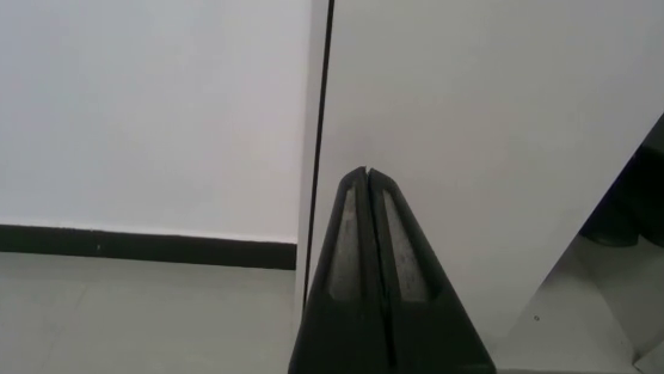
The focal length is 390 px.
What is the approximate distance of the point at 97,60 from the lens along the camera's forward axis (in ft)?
1.438

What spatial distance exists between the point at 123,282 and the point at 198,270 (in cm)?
11.0

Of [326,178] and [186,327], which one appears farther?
[186,327]

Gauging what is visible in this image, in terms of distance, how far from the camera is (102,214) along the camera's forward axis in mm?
573

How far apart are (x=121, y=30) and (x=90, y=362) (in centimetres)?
41.5

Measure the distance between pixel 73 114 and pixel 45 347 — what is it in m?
0.312

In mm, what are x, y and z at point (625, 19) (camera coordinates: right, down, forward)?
(144, -82, 191)

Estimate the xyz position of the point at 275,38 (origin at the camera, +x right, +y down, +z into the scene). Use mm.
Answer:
(-61, -159, 423)

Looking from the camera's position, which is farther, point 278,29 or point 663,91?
point 278,29

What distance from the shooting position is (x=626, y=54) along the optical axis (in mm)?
203

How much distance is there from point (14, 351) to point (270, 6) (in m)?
0.544

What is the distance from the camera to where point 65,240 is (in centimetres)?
59.5

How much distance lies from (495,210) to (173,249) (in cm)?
49.9

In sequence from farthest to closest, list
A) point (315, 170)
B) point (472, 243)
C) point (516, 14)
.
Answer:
point (472, 243), point (315, 170), point (516, 14)

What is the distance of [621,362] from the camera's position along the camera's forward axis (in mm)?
449

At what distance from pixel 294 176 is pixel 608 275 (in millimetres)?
444

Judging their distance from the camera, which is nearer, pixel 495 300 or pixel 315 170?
pixel 315 170

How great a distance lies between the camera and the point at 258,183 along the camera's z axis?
54.0 centimetres

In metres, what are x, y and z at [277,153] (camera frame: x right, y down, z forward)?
(-0.071, -0.044, 0.512)

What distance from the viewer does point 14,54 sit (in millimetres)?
434

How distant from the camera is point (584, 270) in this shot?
1.804 feet

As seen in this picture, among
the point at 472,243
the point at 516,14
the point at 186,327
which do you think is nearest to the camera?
the point at 516,14

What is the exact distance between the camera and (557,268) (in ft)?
1.809
